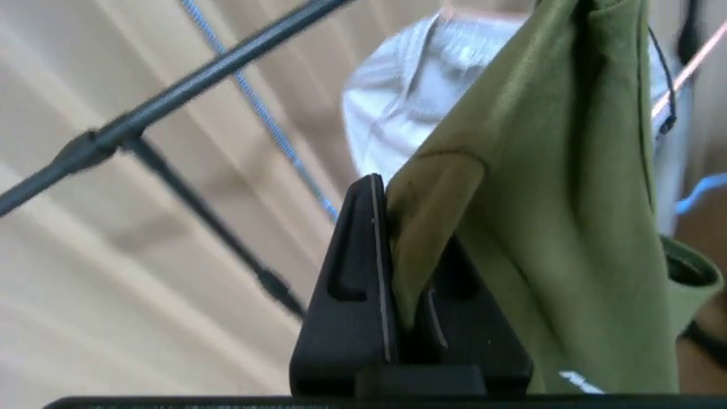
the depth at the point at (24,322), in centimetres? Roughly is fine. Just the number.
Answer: 69
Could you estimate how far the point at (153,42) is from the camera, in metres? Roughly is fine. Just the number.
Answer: 0.50
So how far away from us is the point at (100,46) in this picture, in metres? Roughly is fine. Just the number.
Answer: 0.49
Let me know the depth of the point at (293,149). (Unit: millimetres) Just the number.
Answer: 680
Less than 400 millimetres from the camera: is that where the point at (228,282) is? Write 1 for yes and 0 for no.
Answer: 0
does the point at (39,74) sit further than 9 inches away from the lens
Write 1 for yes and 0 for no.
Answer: 1
